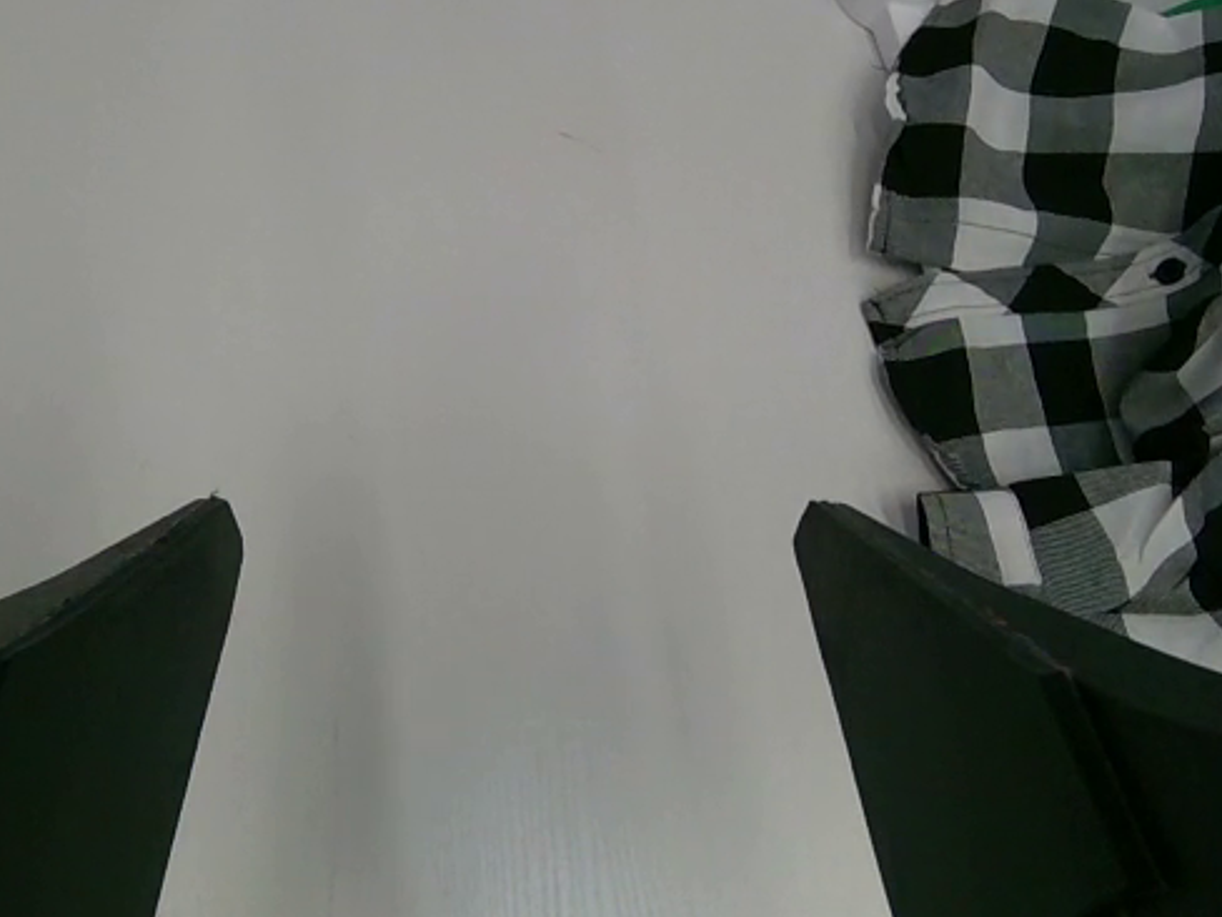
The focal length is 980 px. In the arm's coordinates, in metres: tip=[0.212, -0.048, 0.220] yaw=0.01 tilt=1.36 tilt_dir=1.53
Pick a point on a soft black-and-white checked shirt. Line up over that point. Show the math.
Soft black-and-white checked shirt: at (1108, 189)
Going straight down, the gripper lands at: (402, 743)
Gap right in the picture ≈ 0.322 m
Gap up in the picture ≈ 0.263 m
Picture right, in the arm's axes = (cos(yaw), sin(yaw)) = (cos(0.01), sin(0.01)) = (1.000, 0.010)
Picture up, in the arm's axes = (-sin(yaw), cos(yaw)) = (-0.010, 1.000)
Move = gap right × picture right + gap up × picture up = 0.322 × (1.000, 0.010) + 0.263 × (-0.010, 1.000) = (0.319, 0.266) m
New position = tip + move = (0.212, -0.048) + (0.319, 0.266) = (0.531, 0.218) m
Distance to move = √(0.319² + 0.266²) = 0.415 m
Lined up before the move (within 0.02 m)? 0.415 ≥ 0.02, so no
